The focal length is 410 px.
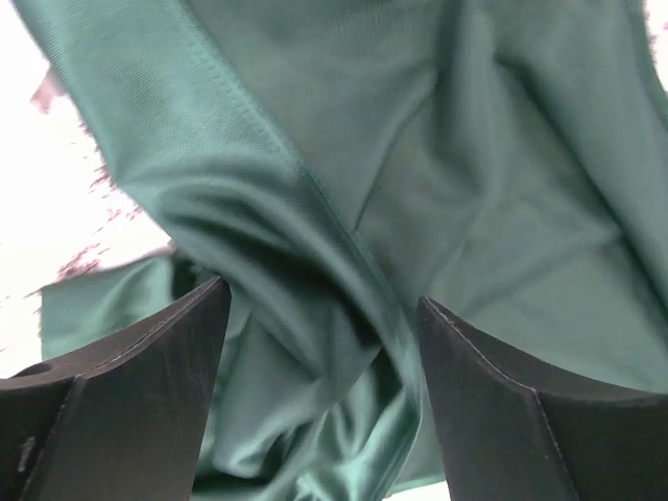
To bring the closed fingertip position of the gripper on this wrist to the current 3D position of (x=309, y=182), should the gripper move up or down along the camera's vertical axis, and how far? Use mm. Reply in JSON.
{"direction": "up", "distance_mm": 50}

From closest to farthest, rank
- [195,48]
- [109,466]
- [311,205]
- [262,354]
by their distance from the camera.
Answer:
[109,466] → [195,48] → [311,205] → [262,354]

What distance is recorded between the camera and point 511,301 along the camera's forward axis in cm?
20.9

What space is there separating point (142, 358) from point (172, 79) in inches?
4.50

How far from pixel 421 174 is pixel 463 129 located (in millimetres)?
26

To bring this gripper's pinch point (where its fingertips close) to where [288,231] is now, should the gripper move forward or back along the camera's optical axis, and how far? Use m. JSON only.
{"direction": "forward", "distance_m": 0.028}

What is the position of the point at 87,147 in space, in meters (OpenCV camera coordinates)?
(-0.104, -0.045, 0.169)

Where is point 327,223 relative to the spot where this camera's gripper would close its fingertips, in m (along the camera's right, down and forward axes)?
(0.002, -0.033, 0.031)

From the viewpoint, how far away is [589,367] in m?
0.227

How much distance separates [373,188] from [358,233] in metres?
0.022

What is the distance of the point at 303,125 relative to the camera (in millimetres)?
171

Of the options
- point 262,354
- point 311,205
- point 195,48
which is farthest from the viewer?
point 262,354

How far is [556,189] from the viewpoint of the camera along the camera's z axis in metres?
0.188

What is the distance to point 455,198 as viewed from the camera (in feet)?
0.612

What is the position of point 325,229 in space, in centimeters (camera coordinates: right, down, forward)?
(-0.5, -1.2, 17.9)

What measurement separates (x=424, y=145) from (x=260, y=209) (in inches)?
2.98

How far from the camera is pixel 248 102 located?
6.32 inches

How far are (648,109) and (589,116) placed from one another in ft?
0.086

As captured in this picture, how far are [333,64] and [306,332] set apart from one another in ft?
0.382

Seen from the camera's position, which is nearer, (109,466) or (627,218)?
(109,466)

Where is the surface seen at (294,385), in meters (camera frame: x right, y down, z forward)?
(-0.020, 0.063, 0.198)

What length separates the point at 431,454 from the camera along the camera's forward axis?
244mm

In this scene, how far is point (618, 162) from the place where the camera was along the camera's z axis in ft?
0.600

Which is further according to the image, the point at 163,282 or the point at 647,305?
the point at 647,305

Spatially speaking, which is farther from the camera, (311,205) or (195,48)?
(311,205)

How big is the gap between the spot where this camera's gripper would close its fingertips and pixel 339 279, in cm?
3.8

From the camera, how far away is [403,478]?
24.9 centimetres
